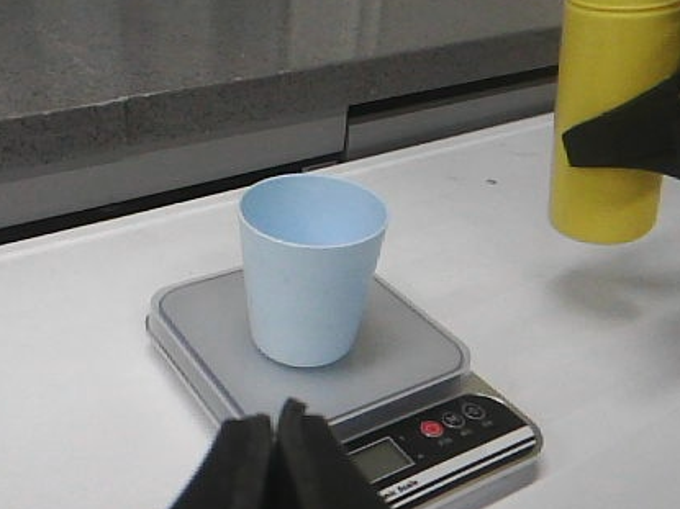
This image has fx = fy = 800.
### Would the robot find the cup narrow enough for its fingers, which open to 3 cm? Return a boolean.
False

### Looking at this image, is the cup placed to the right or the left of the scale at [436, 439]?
left

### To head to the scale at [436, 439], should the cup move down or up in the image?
down

